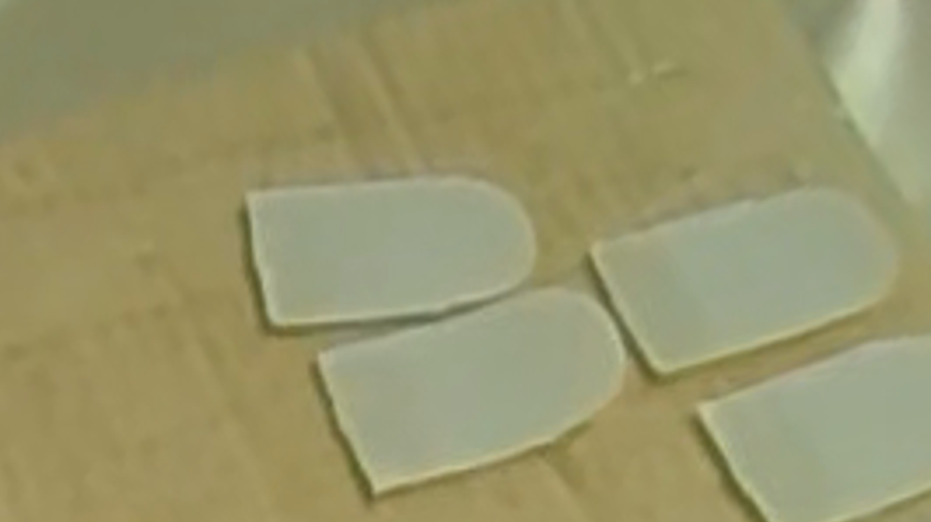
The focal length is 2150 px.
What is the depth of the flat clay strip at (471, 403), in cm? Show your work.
Edge pixels: (336, 429), (623, 345)
Physical size ≈ 5.2 cm
Size in pixels = √((623 - 336)² + (429 - 345)²) = 299 px
Depth = focal length · physical size / size in pixels = 2150 · 5.2 / 299 = 37.4 cm
